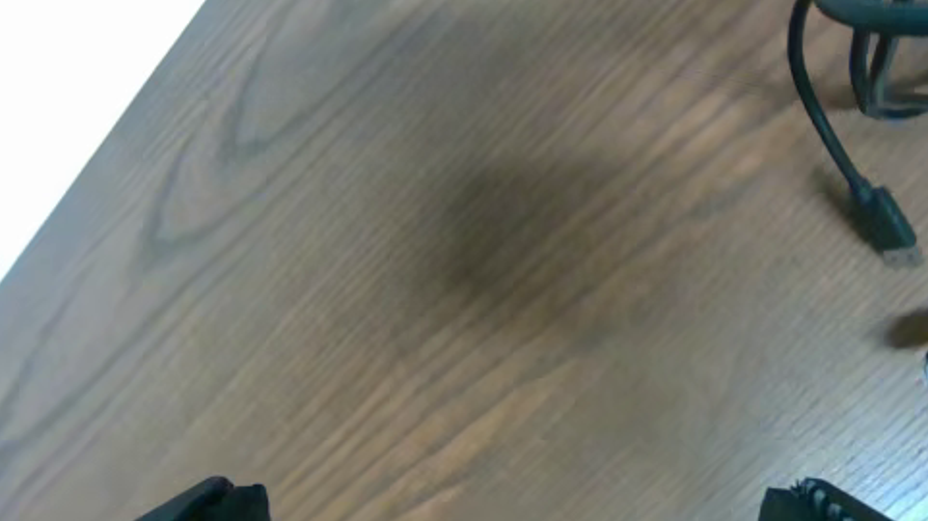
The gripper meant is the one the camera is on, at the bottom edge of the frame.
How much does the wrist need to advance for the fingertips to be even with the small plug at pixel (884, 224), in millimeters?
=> The small plug at pixel (884, 224) is 168 millimeters ahead.
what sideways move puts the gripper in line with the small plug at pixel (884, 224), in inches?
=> That's 5.8 inches right.
